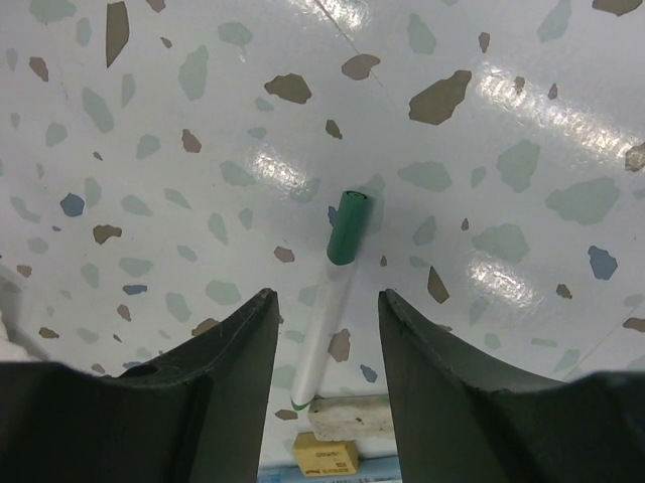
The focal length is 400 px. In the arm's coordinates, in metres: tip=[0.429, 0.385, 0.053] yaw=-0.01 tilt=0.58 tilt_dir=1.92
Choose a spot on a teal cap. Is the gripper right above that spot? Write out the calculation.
Teal cap: at (355, 206)
Where the gripper would land: (341, 268)
Error right in the picture ≈ 0.006 m
Error up in the picture ≈ 0.028 m
Picture right, in the arm's axes = (cos(yaw), sin(yaw)) = (cos(-0.01), sin(-0.01)) = (1.000, -0.010)
Picture up, in the arm's axes = (-sin(yaw), cos(yaw)) = (0.010, 1.000)
Move = error right × picture right + error up × picture up = 0.006 × (1.000, -0.010) + 0.028 × (0.010, 1.000) = (0.006, 0.028) m
Target = tip + move = (0.429, 0.385) + (0.006, 0.028) = (0.435, 0.413) m
Distance to move = √(0.006² + 0.028²) = 0.029 m
Lined up (within 0.02 m)? 0.029 ≥ 0.02, so no
